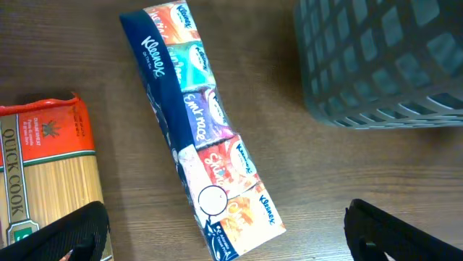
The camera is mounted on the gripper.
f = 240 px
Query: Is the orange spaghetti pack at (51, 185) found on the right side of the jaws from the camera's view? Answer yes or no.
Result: no
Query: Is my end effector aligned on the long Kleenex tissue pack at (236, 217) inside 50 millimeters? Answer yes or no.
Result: no
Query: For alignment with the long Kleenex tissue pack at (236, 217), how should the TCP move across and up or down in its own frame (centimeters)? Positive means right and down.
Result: (1, 9)
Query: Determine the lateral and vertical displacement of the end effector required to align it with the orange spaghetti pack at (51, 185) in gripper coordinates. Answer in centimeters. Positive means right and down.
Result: (-17, 7)
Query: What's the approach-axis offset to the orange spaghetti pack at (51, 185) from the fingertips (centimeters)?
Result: 10
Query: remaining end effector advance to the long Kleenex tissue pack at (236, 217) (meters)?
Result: 0.09
